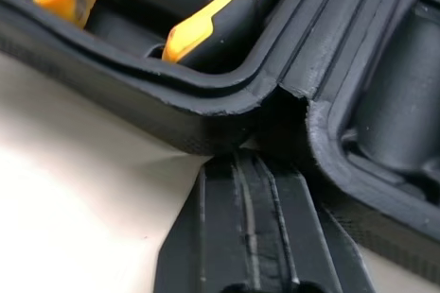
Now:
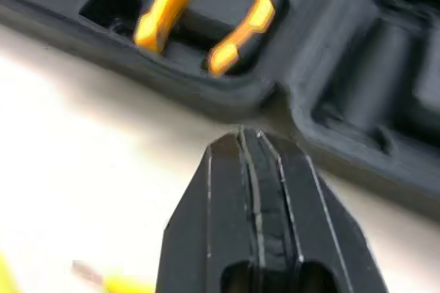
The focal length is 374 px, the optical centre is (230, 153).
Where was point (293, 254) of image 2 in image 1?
on the gripper
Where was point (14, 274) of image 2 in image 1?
out of view
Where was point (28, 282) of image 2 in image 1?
out of view
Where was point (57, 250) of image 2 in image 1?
out of view
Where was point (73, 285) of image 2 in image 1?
out of view
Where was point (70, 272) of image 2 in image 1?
out of view
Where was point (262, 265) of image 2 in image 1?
on the gripper
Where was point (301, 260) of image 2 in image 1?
on the gripper
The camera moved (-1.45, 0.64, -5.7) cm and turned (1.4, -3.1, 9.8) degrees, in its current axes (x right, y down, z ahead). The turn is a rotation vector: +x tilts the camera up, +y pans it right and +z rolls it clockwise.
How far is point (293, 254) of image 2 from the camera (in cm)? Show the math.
Match in image 1: it moves with the camera, so can't triangulate
Estimated depth ≈ 5.7 cm
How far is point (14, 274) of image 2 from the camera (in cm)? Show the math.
Match in image 1: out of view, so can't triangulate
Estimated depth ≈ 15.4 cm
